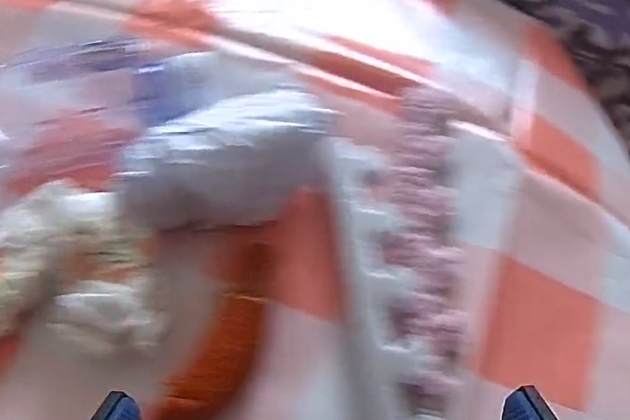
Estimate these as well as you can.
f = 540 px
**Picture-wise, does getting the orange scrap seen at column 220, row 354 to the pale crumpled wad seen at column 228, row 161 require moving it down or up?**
Up.

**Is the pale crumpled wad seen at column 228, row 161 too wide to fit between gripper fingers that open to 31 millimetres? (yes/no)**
Yes.

